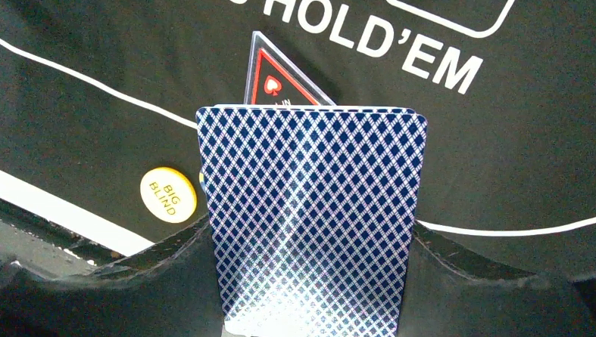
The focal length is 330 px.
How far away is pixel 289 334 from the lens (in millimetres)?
118

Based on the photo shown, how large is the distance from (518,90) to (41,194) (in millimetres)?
412

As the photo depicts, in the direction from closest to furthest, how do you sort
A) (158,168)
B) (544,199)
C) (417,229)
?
1. (417,229)
2. (544,199)
3. (158,168)

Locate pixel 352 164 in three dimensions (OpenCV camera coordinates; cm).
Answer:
(1.6, -0.1, 9.4)

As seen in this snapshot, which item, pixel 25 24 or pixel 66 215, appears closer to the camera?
pixel 25 24

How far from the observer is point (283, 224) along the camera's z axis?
0.335 ft

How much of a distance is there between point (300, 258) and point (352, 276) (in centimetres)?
1.8

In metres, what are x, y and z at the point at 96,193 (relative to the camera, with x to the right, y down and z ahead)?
(-0.186, 0.023, 0.305)

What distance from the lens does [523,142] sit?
0.20 meters

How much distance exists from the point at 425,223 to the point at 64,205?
332 mm

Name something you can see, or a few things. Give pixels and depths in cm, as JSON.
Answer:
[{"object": "red-black triangle marker", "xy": [277, 81], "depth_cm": 21.3}]

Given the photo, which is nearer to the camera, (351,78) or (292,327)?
(292,327)

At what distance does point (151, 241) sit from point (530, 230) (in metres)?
0.31

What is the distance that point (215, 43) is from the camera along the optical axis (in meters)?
0.22

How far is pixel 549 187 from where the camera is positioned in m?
0.20

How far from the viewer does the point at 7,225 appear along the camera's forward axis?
35.2 centimetres

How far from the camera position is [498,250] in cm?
22.8

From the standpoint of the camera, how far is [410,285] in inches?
3.82
